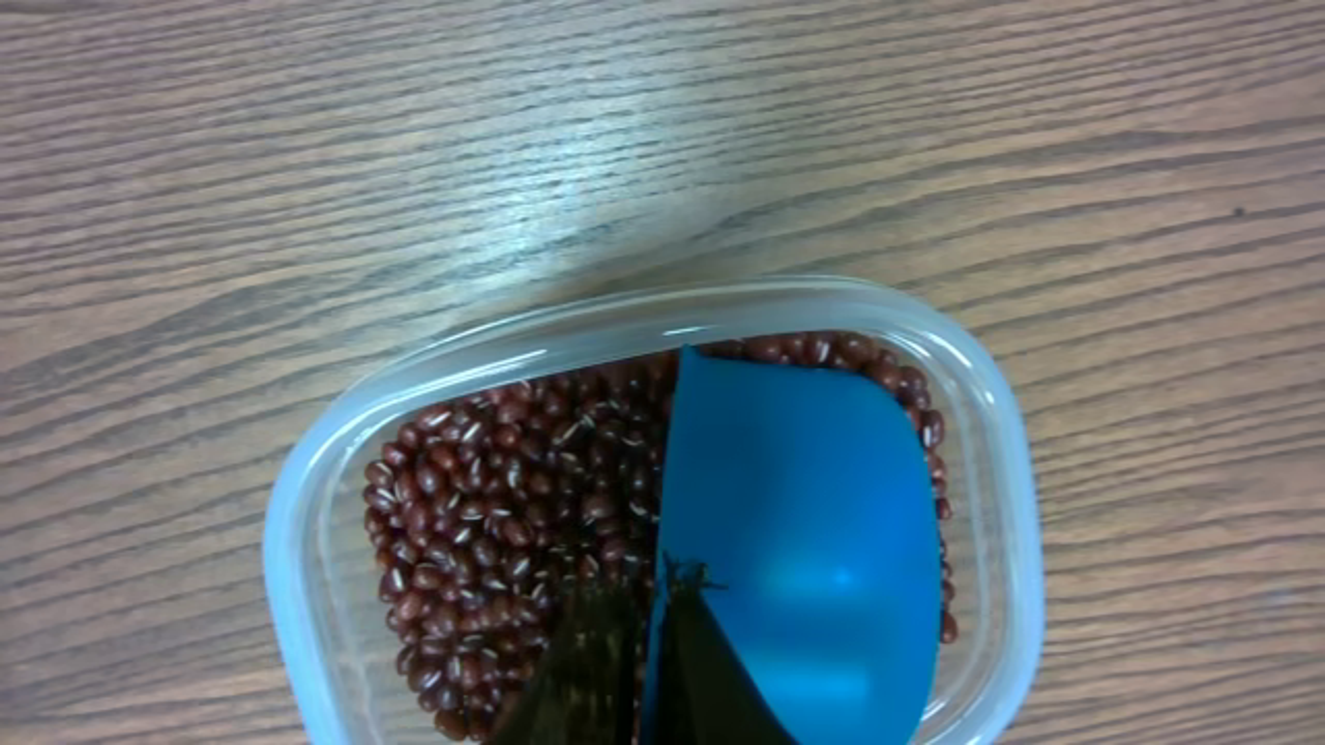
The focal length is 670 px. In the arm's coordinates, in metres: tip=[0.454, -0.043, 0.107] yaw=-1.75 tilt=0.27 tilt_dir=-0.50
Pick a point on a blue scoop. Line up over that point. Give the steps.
Blue scoop: pixel (798, 503)
Going straight down, the gripper lands at: (635, 480)
Gap right in the image ≈ 0.027 m
Gap up in the image ≈ 0.007 m (measured parallel to the ground, though from here the point appears below the landing spot)
Image right, in the arm's axes = (cos(yaw), sin(yaw)) = (cos(-1.75), sin(-1.75)) = (-0.178, -0.984)
Image up, in the arm's axes = (-sin(yaw), cos(yaw)) = (0.984, -0.178)
Move = gap right × image right + gap up × image up = 0.027 × (-0.178, -0.984) + 0.007 × (0.984, -0.178) = (0.002, -0.028) m
Goal = tip + move = (0.454, -0.043) + (0.002, -0.028) = (0.456, -0.071) m
Distance to move = √(0.002² + (-0.028)²) = 0.028 m
Already lined up (within 0.02 m)? 0.028 ≥ 0.02, so no
